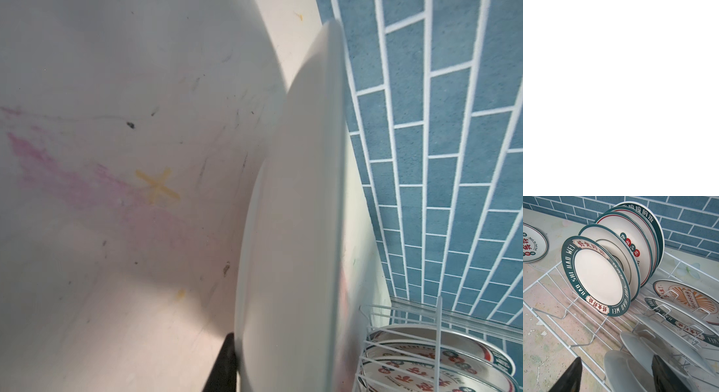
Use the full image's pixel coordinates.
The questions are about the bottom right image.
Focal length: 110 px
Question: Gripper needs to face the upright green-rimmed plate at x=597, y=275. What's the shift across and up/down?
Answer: 0.042 m left, 0.012 m up

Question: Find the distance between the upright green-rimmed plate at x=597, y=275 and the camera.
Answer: 0.272 m

